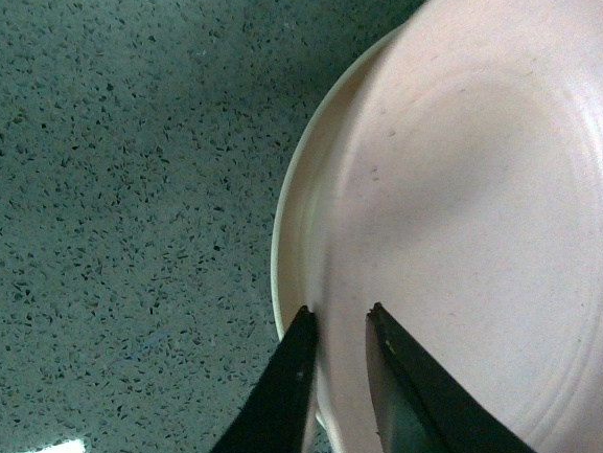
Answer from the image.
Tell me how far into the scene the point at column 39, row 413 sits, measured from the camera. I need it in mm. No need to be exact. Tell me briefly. The distance from the camera to the point at column 39, row 413 is 160 mm.
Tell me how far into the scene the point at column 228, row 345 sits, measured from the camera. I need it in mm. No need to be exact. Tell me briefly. The distance from the camera to the point at column 228, row 345 is 179 mm.
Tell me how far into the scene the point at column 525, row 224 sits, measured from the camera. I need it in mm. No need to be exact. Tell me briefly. The distance from the camera to the point at column 525, row 224 is 177 mm.
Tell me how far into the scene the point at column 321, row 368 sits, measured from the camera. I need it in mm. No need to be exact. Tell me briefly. The distance from the camera to the point at column 321, row 368 is 94 mm.
